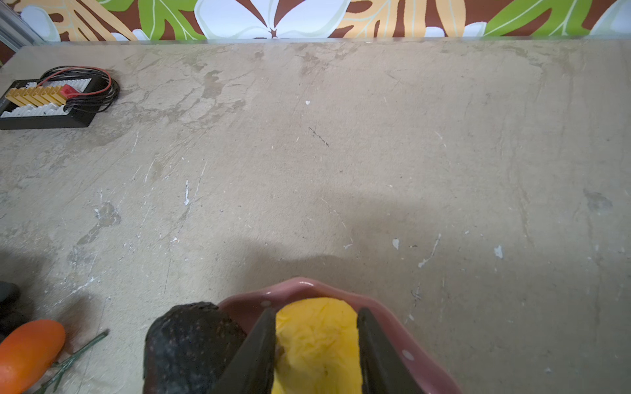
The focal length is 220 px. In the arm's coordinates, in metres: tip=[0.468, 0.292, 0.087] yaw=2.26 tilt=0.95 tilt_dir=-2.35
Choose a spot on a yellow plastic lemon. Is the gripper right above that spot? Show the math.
Yellow plastic lemon: at (316, 323)
Going straight down, the gripper lands at: (313, 322)
Offset right in the picture: about 0.001 m
Offset up in the picture: about 0.000 m
Picture right, in the arm's axes = (cos(yaw), sin(yaw)) = (cos(2.26), sin(2.26)) = (-0.636, 0.772)
Picture up, in the arm's axes = (-sin(yaw), cos(yaw)) = (-0.772, -0.636)
Move = offset right * picture right + offset up * picture up = 0.001 * (-0.636, 0.772) + 0.000 * (-0.772, -0.636) = (-0.001, 0.001) m
Goal = tip + move = (0.468, 0.292) + (-0.001, 0.001) = (0.467, 0.293) m
Distance to move = sqrt((-0.001)^2 + 0.001^2) = 0.001 m
Lined up (within 0.02 m)? 0.001 < 0.02, so yes
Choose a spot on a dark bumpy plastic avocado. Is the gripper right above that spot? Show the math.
Dark bumpy plastic avocado: at (194, 339)
Going straight down, the gripper lands at: (313, 322)
Offset right in the picture: about -0.057 m
Offset up in the picture: about -0.006 m
Picture right, in the arm's axes = (cos(yaw), sin(yaw)) = (cos(2.26), sin(2.26)) = (-0.636, 0.772)
Picture up, in the arm's axes = (-sin(yaw), cos(yaw)) = (-0.772, -0.636)
Move = offset right * picture right + offset up * picture up = -0.057 * (-0.636, 0.772) + (-0.006) * (-0.772, -0.636) = (0.041, -0.040) m
Goal = tip + move = (0.468, 0.292) + (0.041, -0.040) = (0.509, 0.252) m
Distance to move = sqrt(0.041^2 + (-0.040)^2) = 0.057 m
Lined up (within 0.02 m)? 0.057 >= 0.02, so no
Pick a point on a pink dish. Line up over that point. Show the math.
Pink dish: at (244, 307)
Going straight down, the gripper lands at: (313, 322)
Offset right in the picture: about -0.053 m
Offset up in the picture: about 0.008 m
Picture right, in the arm's axes = (cos(yaw), sin(yaw)) = (cos(2.26), sin(2.26)) = (-0.636, 0.772)
Picture up, in the arm's axes = (-sin(yaw), cos(yaw)) = (-0.772, -0.636)
Move = offset right * picture right + offset up * picture up = -0.053 * (-0.636, 0.772) + 0.008 * (-0.772, -0.636) = (0.028, -0.046) m
Goal = tip + move = (0.468, 0.292) + (0.028, -0.046) = (0.496, 0.246) m
Distance to move = sqrt(0.028^2 + (-0.046)^2) = 0.054 m
Lined up already (within 0.02 m)? 0.054 >= 0.02, so no
